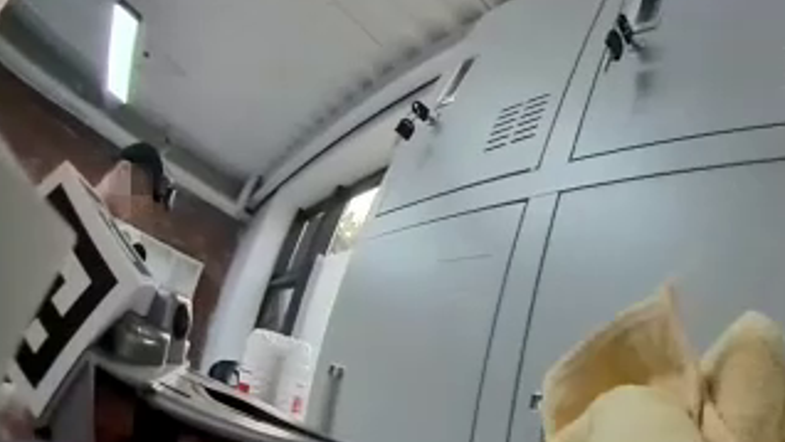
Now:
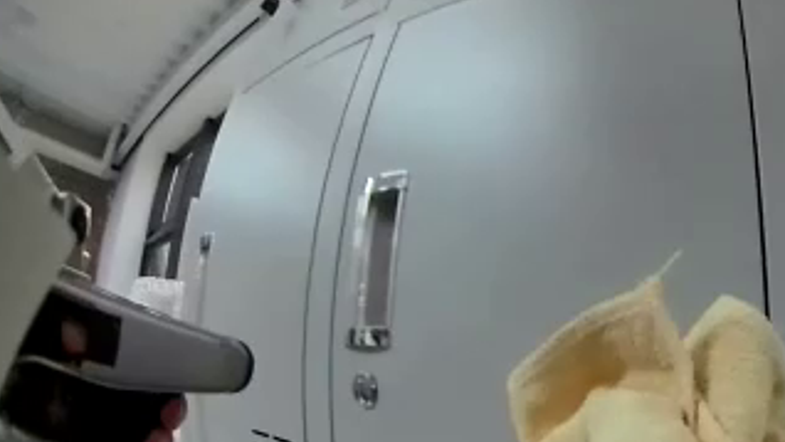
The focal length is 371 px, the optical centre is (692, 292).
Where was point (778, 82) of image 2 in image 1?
out of view
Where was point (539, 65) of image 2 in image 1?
[741, 294]
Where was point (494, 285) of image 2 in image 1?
out of view
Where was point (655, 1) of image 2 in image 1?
out of view
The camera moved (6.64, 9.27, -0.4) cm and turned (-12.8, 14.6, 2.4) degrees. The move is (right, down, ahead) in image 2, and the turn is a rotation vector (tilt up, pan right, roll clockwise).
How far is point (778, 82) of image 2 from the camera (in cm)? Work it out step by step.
Match in image 1: out of view, so can't triangulate
Estimated depth ~ 18.0 cm
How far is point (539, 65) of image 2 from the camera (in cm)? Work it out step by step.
Match in image 1: (741, 294)
Lens distortion: too large to triangulate
Estimated depth ~ 19.2 cm
